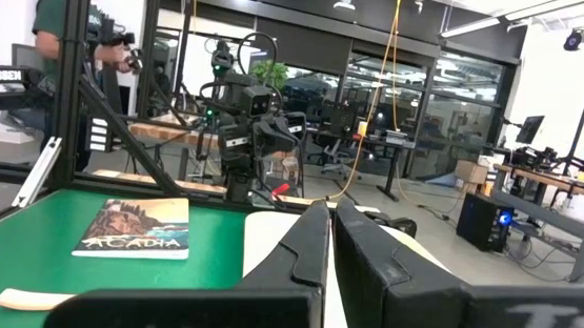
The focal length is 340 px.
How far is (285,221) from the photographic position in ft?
2.299

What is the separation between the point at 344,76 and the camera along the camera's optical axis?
4396mm

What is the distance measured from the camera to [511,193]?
10.984 feet

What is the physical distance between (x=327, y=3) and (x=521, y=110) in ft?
9.681

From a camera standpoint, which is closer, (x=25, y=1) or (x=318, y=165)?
(x=25, y=1)

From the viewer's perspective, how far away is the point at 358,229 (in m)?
0.082

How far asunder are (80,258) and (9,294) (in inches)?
4.18

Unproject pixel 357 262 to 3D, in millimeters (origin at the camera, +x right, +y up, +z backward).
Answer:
(14, -22, -76)

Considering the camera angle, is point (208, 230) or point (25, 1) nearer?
point (208, 230)

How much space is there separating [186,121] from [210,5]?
2756 mm

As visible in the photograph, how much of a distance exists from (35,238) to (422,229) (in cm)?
332.2

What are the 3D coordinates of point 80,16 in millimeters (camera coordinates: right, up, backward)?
(-391, 274, -641)

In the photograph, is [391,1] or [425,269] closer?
[425,269]

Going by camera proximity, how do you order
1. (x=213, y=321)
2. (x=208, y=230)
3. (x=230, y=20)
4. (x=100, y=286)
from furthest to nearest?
1. (x=230, y=20)
2. (x=208, y=230)
3. (x=100, y=286)
4. (x=213, y=321)

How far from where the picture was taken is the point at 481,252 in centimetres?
294.3

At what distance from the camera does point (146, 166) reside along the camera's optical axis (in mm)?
720

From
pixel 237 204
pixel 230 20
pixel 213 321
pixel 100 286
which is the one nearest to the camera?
pixel 213 321

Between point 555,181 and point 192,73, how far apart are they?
141.24 inches

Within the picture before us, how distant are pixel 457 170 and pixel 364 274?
535.3cm

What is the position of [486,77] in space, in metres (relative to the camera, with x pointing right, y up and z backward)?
(2.737, 1.220, -4.685)

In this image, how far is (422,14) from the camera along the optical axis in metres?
4.372

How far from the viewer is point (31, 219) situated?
0.554m

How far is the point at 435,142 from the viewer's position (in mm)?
4777
